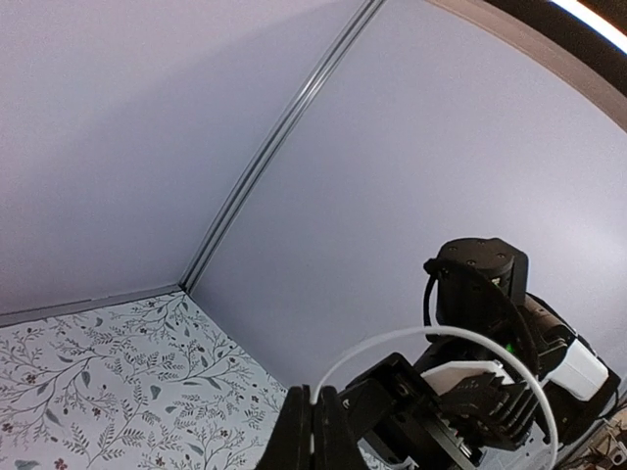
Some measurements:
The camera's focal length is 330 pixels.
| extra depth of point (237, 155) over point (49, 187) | 33.9 centimeters |
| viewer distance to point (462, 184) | 63.5 centimeters |
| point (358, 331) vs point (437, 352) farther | point (358, 331) |
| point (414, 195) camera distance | 66.7 centimeters |
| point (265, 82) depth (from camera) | 61.1 centimeters |
